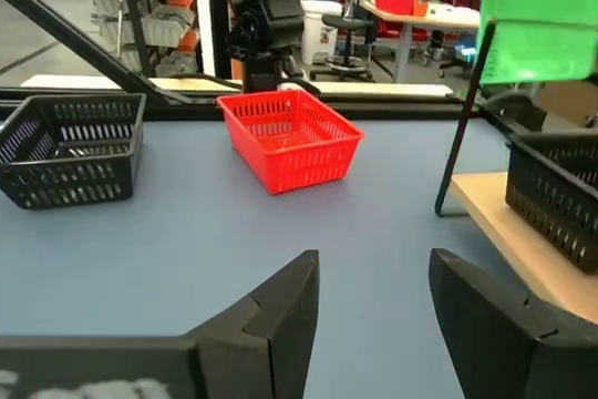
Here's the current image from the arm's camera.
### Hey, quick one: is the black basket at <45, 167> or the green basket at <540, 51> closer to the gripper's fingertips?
green basket

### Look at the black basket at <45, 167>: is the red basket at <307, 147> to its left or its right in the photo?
right

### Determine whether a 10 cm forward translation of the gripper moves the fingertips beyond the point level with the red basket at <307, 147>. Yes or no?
No.

